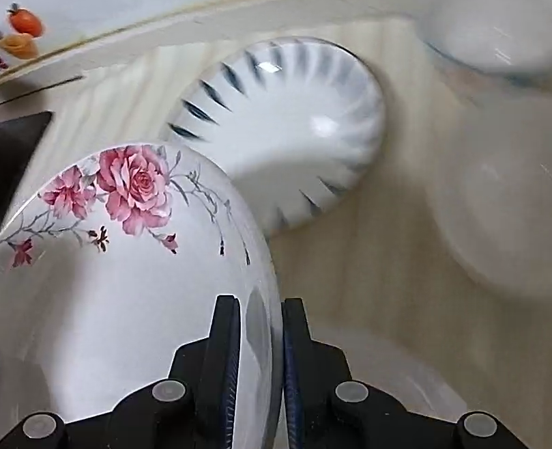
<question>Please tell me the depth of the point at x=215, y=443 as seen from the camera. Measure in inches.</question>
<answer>2.8 in</answer>
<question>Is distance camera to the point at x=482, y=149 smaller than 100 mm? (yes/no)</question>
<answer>no</answer>
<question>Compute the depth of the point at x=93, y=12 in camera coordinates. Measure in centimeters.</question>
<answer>41.7 cm</answer>
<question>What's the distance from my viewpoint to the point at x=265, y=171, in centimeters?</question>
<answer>32.1 cm</answer>
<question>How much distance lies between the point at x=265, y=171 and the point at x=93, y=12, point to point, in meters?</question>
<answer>0.308 m</answer>
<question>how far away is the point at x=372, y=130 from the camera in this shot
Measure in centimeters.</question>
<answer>29.2 cm</answer>
